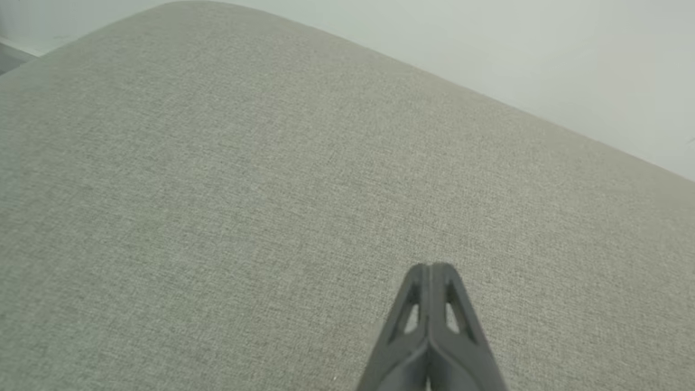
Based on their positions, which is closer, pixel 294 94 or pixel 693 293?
pixel 693 293

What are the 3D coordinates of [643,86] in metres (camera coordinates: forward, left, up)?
(0.528, -0.384, 0.146)

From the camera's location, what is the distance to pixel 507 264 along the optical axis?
24.2 centimetres

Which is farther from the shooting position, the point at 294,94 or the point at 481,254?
the point at 294,94

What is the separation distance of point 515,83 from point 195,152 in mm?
458

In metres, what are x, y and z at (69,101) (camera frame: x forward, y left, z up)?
(0.296, 0.166, 0.056)

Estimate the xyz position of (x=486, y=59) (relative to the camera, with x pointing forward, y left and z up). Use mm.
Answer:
(575, -184, 181)

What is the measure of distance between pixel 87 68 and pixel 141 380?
23.8cm

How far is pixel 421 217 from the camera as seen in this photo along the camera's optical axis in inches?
10.19

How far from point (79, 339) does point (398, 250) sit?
0.145m

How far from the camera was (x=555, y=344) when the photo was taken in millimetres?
209

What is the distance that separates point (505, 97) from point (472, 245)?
41.0cm

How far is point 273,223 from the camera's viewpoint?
239mm

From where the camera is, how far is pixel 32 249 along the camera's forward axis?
0.211 metres

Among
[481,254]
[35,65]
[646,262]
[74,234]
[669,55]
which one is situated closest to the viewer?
[74,234]

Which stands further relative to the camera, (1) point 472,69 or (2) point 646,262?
(1) point 472,69

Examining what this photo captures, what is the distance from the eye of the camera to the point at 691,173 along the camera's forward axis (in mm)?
568

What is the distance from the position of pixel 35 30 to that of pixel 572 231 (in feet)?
2.751

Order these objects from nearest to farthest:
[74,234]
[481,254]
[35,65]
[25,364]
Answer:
[25,364] → [74,234] → [481,254] → [35,65]

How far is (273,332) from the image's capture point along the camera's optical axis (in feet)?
0.648

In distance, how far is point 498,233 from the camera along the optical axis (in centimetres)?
25.9

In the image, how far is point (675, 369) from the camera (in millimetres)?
208

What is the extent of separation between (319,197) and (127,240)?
96mm
